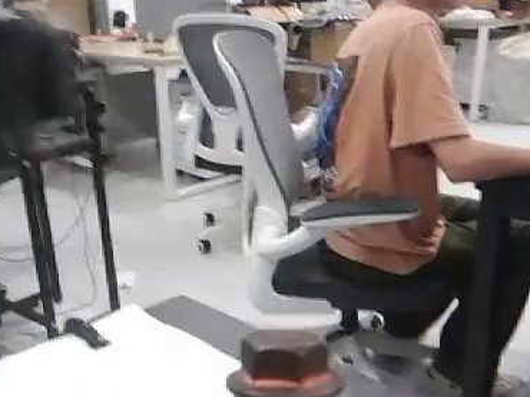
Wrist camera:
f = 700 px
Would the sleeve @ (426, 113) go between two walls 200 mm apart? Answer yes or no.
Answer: Yes
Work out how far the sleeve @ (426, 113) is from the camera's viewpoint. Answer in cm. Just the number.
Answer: 136.3
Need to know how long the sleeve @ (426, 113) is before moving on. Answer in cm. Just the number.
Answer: 22.5
